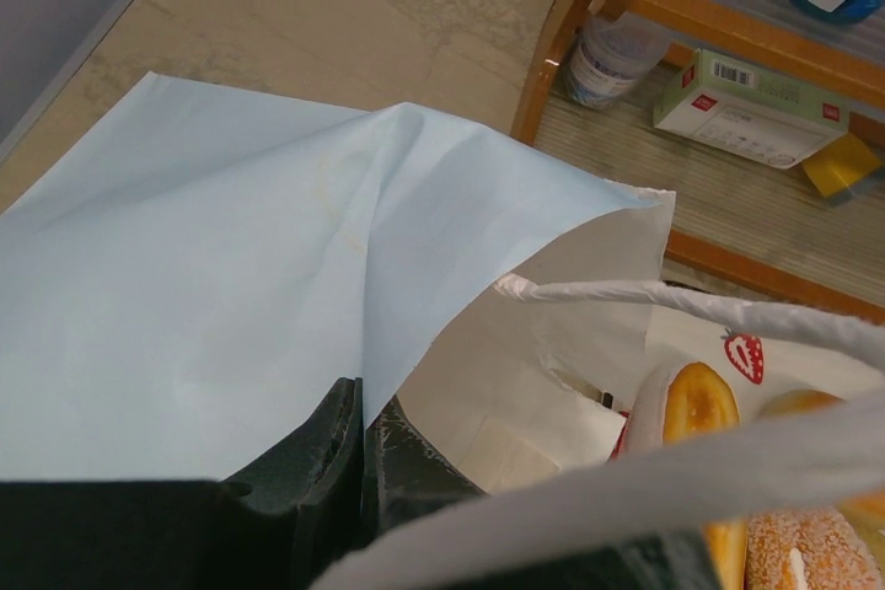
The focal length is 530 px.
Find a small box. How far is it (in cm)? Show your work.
Location: (731, 105)
Opposite edges: (668, 84), (835, 140)
Size in the image = sqrt((835 - 668)^2 + (140 - 84)^2) = 176 px
True size ≈ 12.0 cm
Depth = focal length * true size / size in the image = 530 * 12.0 / 176 = 36.1 cm
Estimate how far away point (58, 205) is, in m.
0.280
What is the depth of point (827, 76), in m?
0.264
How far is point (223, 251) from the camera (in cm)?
25.0
